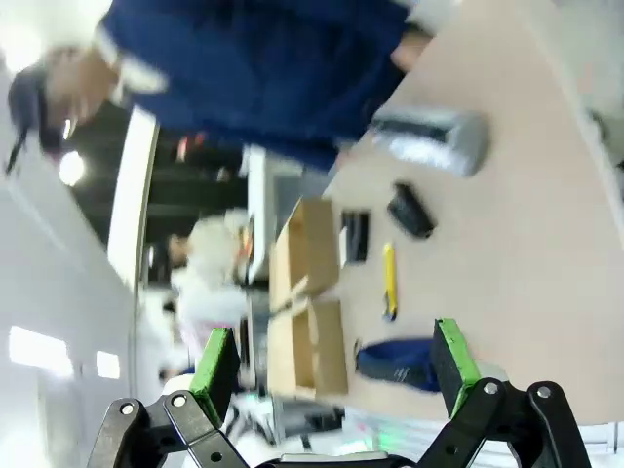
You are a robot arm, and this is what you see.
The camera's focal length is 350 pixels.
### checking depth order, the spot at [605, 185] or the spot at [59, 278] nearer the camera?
the spot at [605, 185]

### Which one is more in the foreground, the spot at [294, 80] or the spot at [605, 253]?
the spot at [605, 253]

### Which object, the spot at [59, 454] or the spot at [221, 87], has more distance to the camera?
the spot at [59, 454]

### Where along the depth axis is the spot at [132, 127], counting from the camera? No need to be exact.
5632 mm

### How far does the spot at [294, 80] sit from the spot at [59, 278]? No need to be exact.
3128 mm

